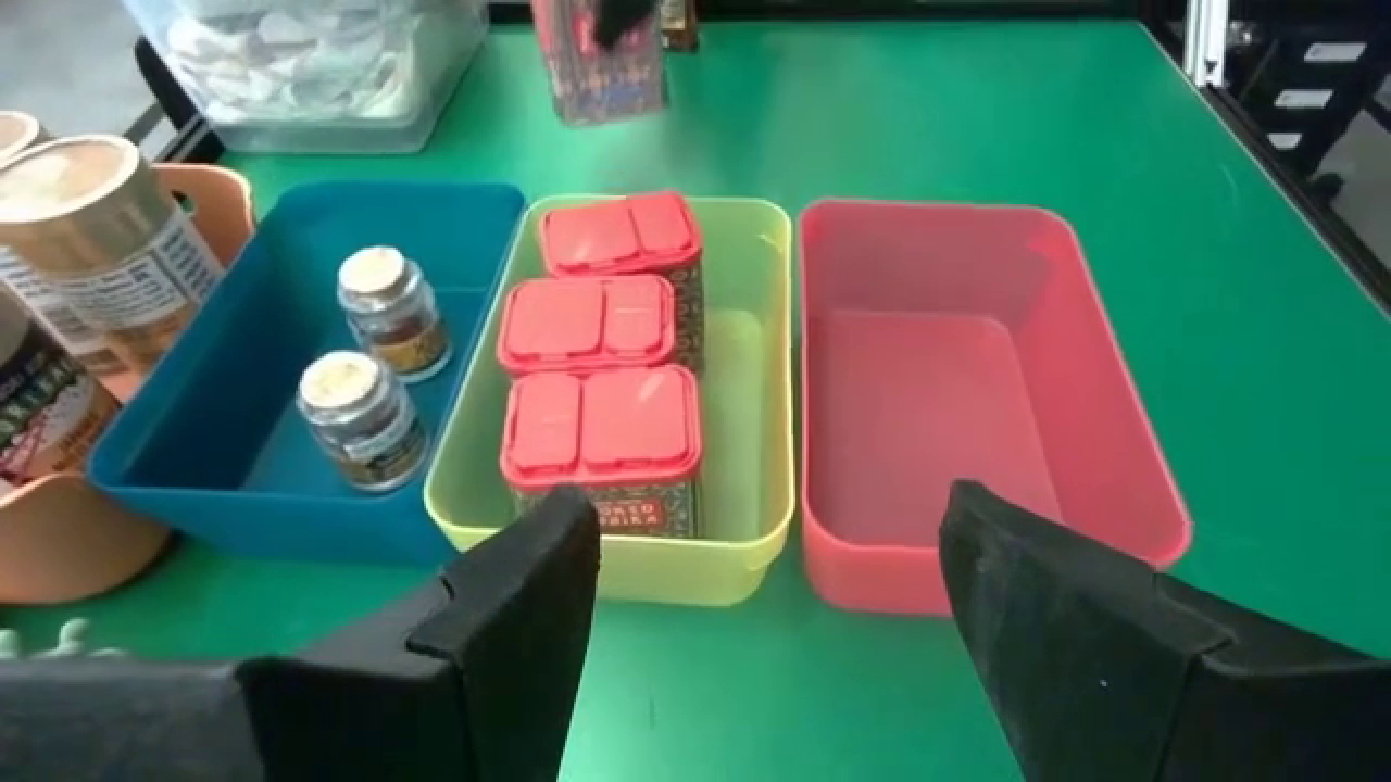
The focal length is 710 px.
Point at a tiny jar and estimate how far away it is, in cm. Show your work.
Pixel: (383, 289)
Edge pixels: (363, 251), (426, 377)
Size in the image = √((426 − 363)² + (377 − 251)²) = 141 px
Actual size ≈ 6.7 cm
Depth = focal length × actual size ÷ size in the image = 710 × 6.7 ÷ 141 = 33.7 cm
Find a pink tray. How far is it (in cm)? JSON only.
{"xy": [963, 366], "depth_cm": 36.2}
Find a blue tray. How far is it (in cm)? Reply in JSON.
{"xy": [209, 459], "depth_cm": 29.8}
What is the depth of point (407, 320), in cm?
33.0
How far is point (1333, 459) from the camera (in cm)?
32.6
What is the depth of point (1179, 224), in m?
0.437
